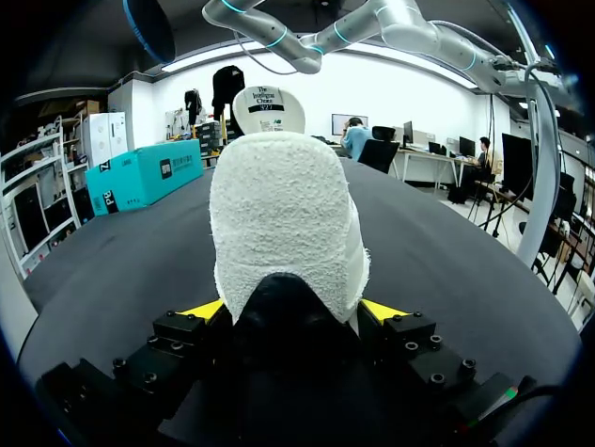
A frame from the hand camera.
The camera is separated from point x=415, y=317 by 6.6 centimetres.
Between point x=411, y=96 and point x=364, y=135, the one lying at greater depth is point x=411, y=96.
The scene depth at point x=394, y=164 is 290.0 centimetres.
The distance between the lens and point x=245, y=242 is 6.8 centimetres.
The estimated depth of point x=296, y=217 from the camera is 6.6 centimetres.
The range from the camera to point x=285, y=270 is 6.8 centimetres.
